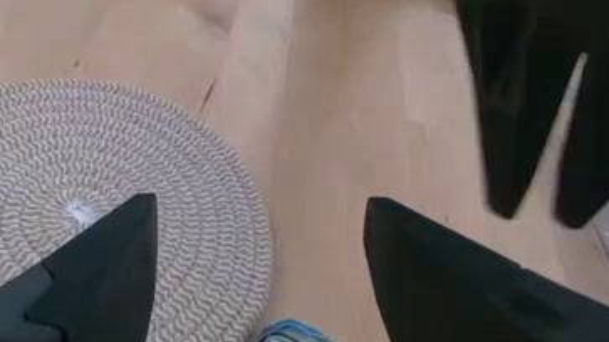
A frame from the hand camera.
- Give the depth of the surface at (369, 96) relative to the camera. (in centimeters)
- 42.0 centimeters
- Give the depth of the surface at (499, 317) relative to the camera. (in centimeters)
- 7.1 centimeters
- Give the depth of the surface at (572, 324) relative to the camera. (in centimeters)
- 6.8 centimeters
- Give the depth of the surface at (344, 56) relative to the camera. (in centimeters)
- 44.6 centimeters
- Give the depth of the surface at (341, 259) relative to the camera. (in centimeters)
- 30.8 centimeters
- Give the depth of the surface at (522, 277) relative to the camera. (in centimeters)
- 7.9 centimeters
